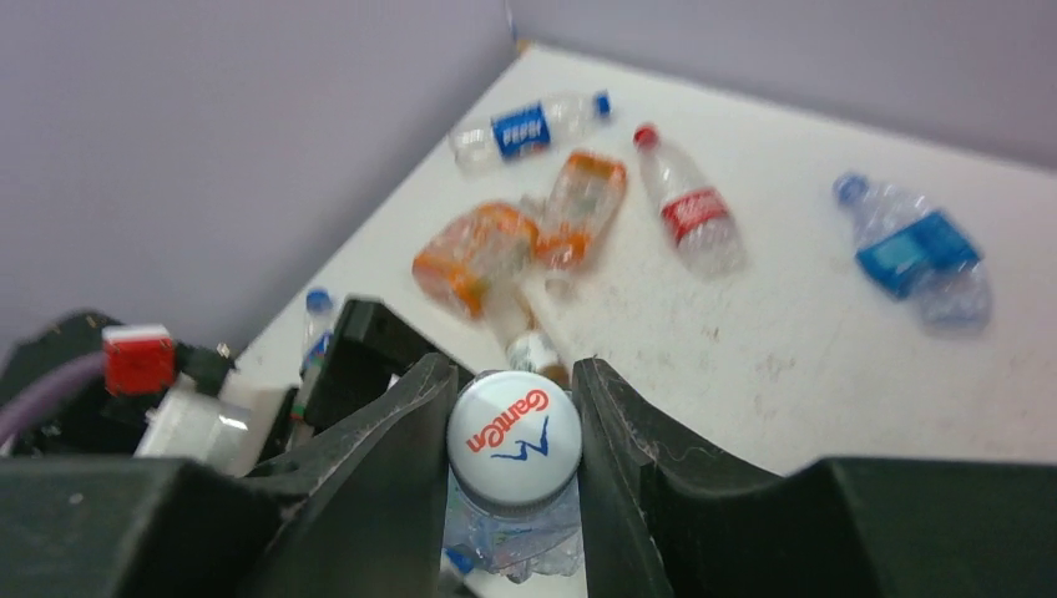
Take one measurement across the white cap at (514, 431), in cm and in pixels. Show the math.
Physical span ≈ 3.0 cm
Edge pixels: (514, 371), (514, 508)
Apparent span = 508 - 371 = 137 px
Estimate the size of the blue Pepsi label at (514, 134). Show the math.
Physical span ≈ 7.3 cm
Edge pixels: (496, 141), (546, 124)
Apparent span = sqrt((546 - 496)^2 + (141 - 124)^2) = 53 px
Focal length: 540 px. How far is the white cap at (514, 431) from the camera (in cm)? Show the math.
Depth = focal length * physical span / apparent span = 540 * 3.0 / 137 = 11.8 cm
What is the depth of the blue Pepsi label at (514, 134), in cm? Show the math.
Depth = focal length * physical span / apparent span = 540 * 7.3 / 53 = 74.4 cm
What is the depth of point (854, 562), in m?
0.031
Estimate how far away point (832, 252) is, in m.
0.599
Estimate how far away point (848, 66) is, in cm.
63.8
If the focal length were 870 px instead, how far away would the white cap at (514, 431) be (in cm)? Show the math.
Depth = focal length * physical span / apparent span = 870 * 3.0 / 137 = 19.1 cm
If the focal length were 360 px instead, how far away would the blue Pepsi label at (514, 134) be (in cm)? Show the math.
Depth = focal length * physical span / apparent span = 360 * 7.3 / 53 = 49.6 cm
